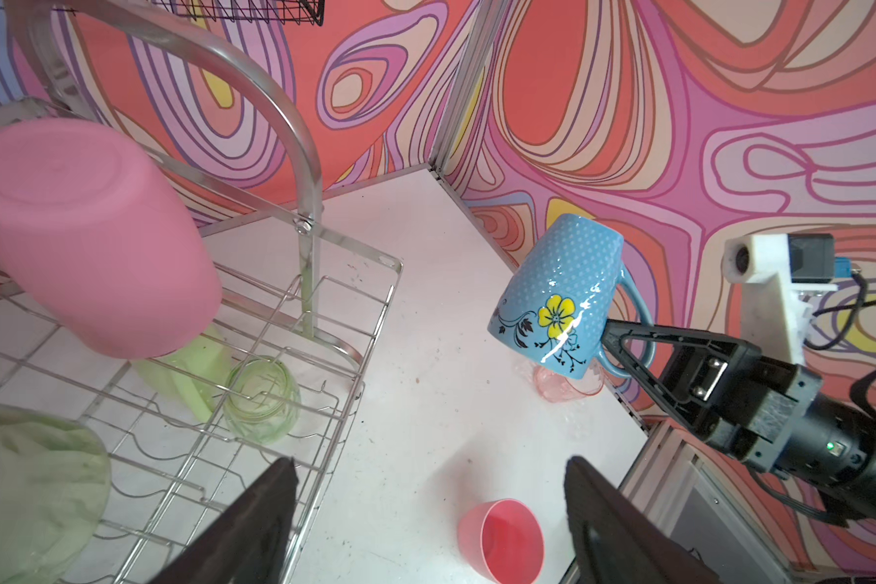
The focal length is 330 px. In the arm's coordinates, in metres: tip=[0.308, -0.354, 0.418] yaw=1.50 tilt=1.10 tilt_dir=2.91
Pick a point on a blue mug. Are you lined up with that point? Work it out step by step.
Blue mug: pixel (550, 314)
Where the gripper would land if lowered straight down: (328, 525)
Gap right in the image ~ 0.113 m
Gap up in the image ~ 0.108 m
Image right, in the arm's axes = (cos(yaw), sin(yaw)) = (cos(1.50), sin(1.50)) = (0.071, 0.997)
Image up, in the arm's axes = (-sin(yaw), cos(yaw)) = (-0.997, 0.071)
Move = gap right * image right + gap up * image up = 0.113 * (0.071, 0.997) + 0.108 * (-0.997, 0.071) = (-0.100, 0.120) m
New position = tip + move = (0.308, -0.354) + (-0.100, 0.120) = (0.208, -0.234) m
Distance to move = sqrt((-0.100)**2 + 0.120**2) = 0.156 m
Lined up (within 0.02 m)? 0.156 >= 0.02, so no
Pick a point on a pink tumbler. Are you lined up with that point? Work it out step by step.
Pink tumbler: pixel (71, 204)
Where the gripper would land if lowered straight down: (328, 525)
Gap right in the image ~ -0.137 m
Gap up in the image ~ 0.089 m
Image right, in the arm's axes = (cos(yaw), sin(yaw)) = (cos(1.50), sin(1.50)) = (0.071, 0.997)
Image up, in the arm's axes = (-sin(yaw), cos(yaw)) = (-0.997, 0.071)
Move = gap right * image right + gap up * image up = -0.137 * (0.071, 0.997) + 0.089 * (-0.997, 0.071) = (-0.098, -0.130) m
New position = tip + move = (0.308, -0.354) + (-0.098, -0.130) = (0.210, -0.484) m
Distance to move = sqrt((-0.098)**2 + (-0.130)**2) = 0.163 m
Lined up (within 0.02 m)? 0.163 >= 0.02, so no
